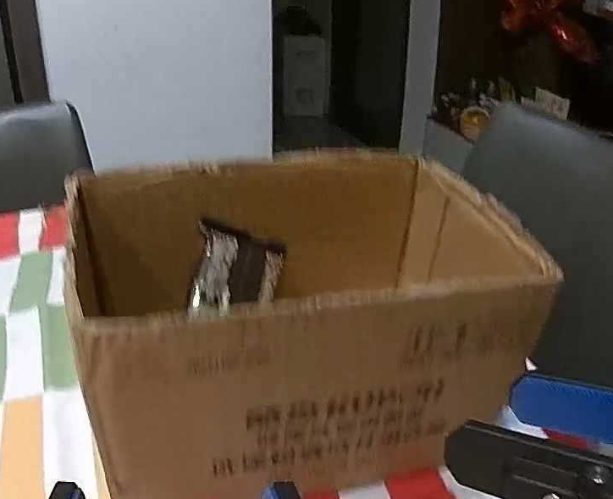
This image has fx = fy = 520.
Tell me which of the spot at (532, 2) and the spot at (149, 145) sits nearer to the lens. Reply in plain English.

It's the spot at (149, 145).

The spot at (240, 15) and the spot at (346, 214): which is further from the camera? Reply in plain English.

Probably the spot at (240, 15).

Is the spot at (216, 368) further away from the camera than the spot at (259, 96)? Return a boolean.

false

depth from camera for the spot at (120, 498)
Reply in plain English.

That's 0.22 metres.

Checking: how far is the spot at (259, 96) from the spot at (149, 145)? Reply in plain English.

About 0.33 metres apart.

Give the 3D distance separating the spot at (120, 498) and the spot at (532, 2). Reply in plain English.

About 2.70 metres.

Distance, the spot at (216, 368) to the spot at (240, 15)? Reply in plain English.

That's roughly 1.28 metres.

